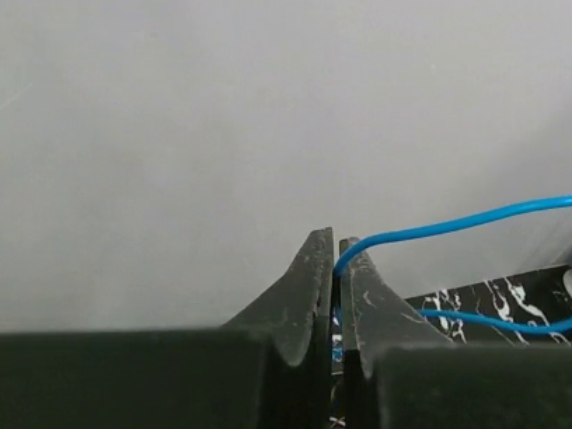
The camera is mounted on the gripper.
Depth reading at the point at 408,86? A rough figure will do. Don't use digits.
Twelve inches
I'd like the distance from the camera to the point at 353,166. A rough figure will do. Don't use digits.
Fourteen inches
Depth of the point at 77,275 from the viewer? A rough figure will do. Don't use digits.
Thirteen inches
Give me the direct distance from the point at 146,202 to the point at 257,208. A rough figure will do. Don't use digits.
Three inches
Where along the depth axis is the point at 76,233, counting from the camera? A rough figure will do. Don't use digits.
Twelve inches
the depth at the point at 257,208? A rough figure will do. Don't use digits.
Fourteen inches
Find the distance between the point at 386,203 and the camera. A rough figure will do. Don't use digits.
Sixteen inches
Looking at this photo, what's the depth of the point at 146,202? A rough figure will do. Don't use digits.
Twelve inches
